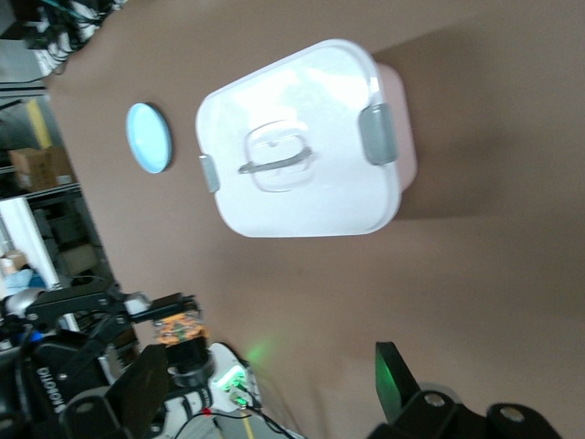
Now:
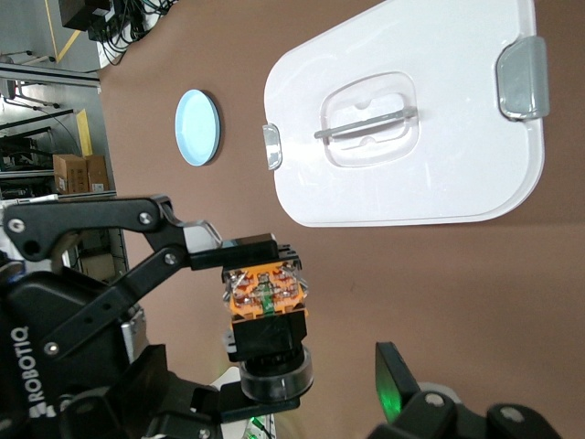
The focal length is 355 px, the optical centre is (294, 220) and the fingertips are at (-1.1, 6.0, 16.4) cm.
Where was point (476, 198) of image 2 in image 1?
[359, 218]
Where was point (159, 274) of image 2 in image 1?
[116, 331]
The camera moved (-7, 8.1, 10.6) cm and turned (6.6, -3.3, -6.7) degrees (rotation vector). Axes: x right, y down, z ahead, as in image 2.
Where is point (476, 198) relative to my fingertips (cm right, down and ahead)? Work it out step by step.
Match in image 1: (359, 218)
Lens distortion: small
Without the rotation = (359, 218) rotated by (-6.6, 3.3, 6.7) degrees = (378, 268)
Disparity in x = 378 − 476 = -98 px
Pixels from centre = 378 − 294 = 84 px
Depth = (focal length × move right − pixels from centre × move ahead) / disparity = (355 × (-7) − 84 × 10.6) / (-98) = (-2485 − 890.4) / (-98) = -3375.4 / (-98) = 34.4 cm
Right of the camera ≈ 17.8 cm
Down from the camera ≈ -2.2 cm
From the fingertips = (right, down, depth) − fingertips = (17.8, -2.2, 34.4) − (-1.1, 6.0, 16.4) = (18.9, -8.2, 18.0) cm
Between the fingers? no
